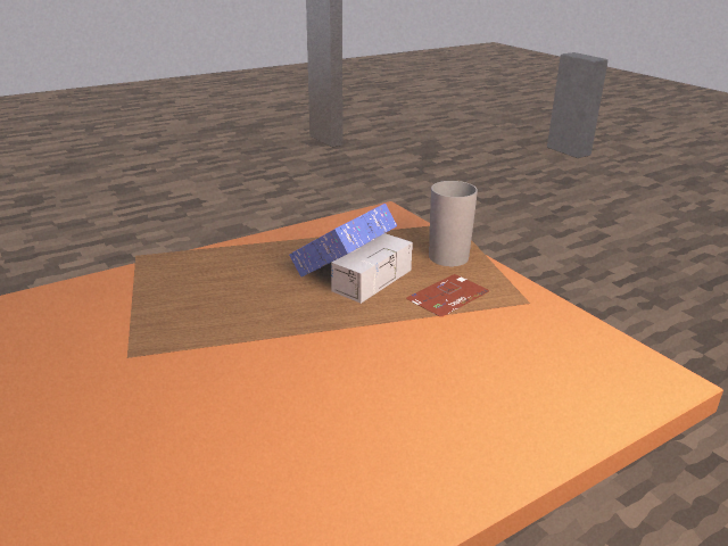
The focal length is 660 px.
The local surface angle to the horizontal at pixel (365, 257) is 0 degrees.
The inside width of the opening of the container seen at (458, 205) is 5.2 cm.
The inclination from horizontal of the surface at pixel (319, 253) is 90 degrees.
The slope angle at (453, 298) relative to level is 0 degrees.
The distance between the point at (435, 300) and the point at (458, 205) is 12.0 cm.
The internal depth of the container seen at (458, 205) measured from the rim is 8.8 cm.
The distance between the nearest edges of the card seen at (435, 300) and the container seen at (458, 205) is 2.2 cm.
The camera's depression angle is 28 degrees.
